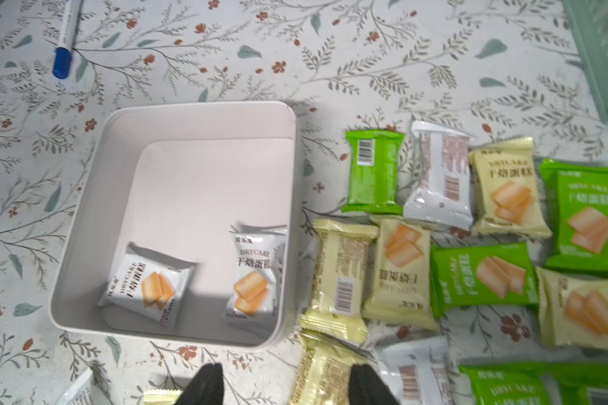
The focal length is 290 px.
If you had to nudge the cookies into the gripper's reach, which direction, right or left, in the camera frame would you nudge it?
left
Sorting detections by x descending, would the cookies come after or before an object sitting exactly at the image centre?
before
